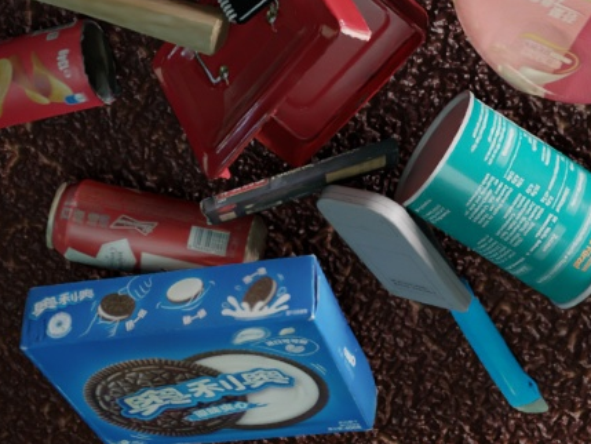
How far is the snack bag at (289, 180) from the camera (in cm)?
95.0
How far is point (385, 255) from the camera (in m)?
0.953
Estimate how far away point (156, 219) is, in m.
0.981
